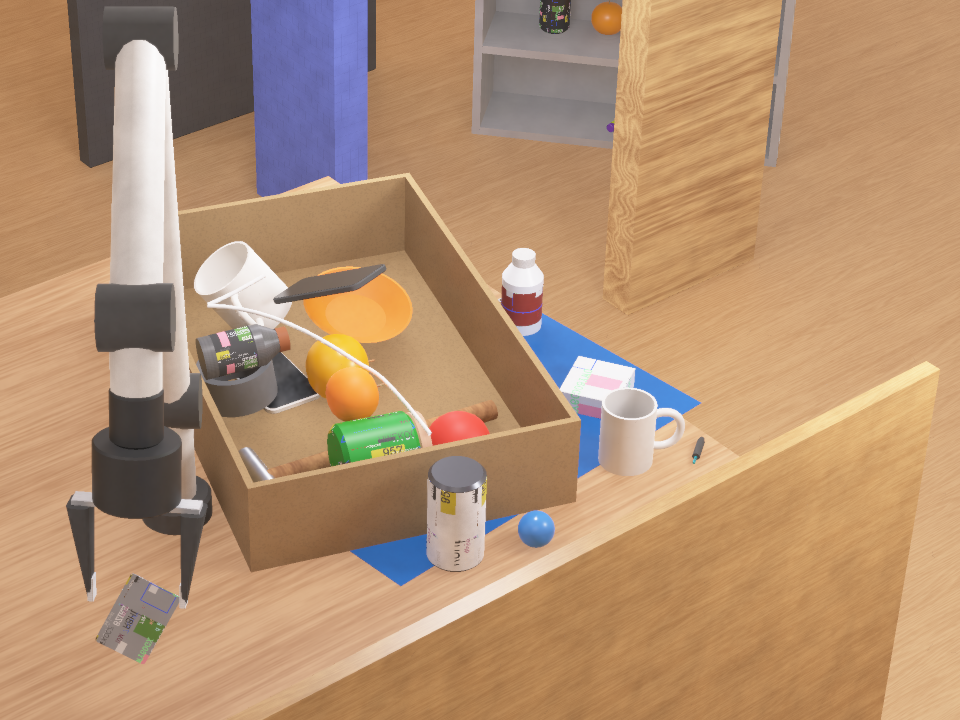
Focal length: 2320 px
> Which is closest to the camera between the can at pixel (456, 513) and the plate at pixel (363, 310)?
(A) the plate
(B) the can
B
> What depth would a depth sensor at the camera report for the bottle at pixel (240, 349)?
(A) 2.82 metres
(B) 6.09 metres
A
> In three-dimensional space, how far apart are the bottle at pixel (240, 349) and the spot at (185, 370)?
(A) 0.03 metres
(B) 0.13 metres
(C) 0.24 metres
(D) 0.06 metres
C
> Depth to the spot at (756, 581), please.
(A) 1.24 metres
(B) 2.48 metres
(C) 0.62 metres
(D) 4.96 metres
B
